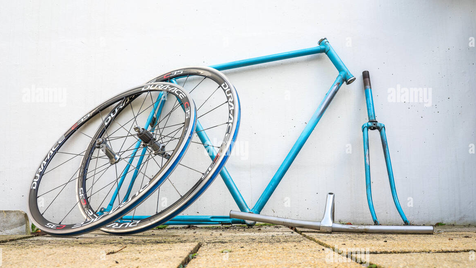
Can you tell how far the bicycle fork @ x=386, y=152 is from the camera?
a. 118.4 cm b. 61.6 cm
a
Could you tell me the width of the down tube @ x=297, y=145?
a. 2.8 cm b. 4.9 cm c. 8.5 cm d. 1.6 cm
a
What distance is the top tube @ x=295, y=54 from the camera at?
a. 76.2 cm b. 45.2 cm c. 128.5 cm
c
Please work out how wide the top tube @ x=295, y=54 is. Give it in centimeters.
2.5 cm
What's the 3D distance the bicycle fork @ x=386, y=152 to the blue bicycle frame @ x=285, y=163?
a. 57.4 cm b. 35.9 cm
b
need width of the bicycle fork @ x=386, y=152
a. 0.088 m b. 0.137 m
a
